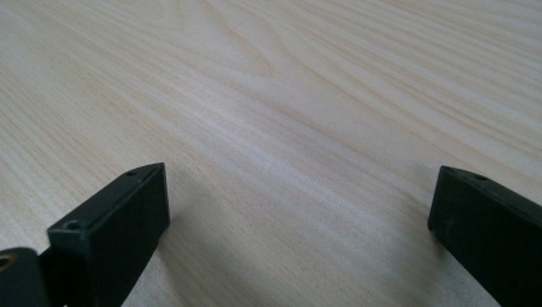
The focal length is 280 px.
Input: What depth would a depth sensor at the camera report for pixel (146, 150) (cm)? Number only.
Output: 11.1
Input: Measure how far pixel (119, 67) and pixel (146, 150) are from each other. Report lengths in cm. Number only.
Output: 5.0
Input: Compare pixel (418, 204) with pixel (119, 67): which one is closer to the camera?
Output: pixel (418, 204)
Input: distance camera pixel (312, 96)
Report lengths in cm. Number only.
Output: 12.4
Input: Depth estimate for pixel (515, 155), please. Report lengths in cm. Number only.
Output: 10.9
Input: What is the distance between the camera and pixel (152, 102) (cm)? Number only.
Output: 12.2
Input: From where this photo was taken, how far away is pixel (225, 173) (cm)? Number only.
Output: 10.6
